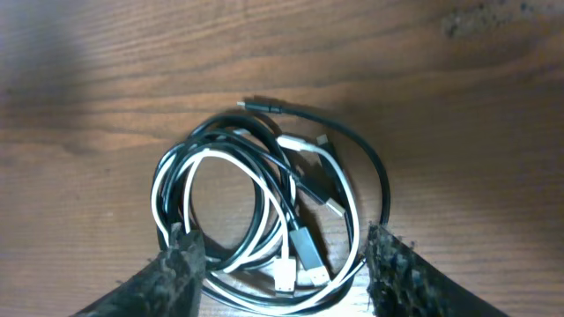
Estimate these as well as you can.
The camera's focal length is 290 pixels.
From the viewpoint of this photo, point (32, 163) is 256 millimetres away.
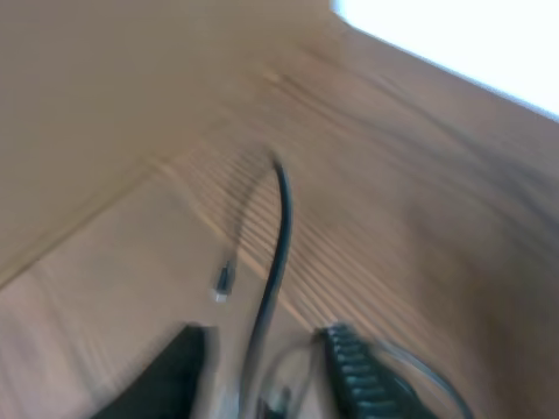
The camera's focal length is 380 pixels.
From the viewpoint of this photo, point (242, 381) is 336 millimetres away.
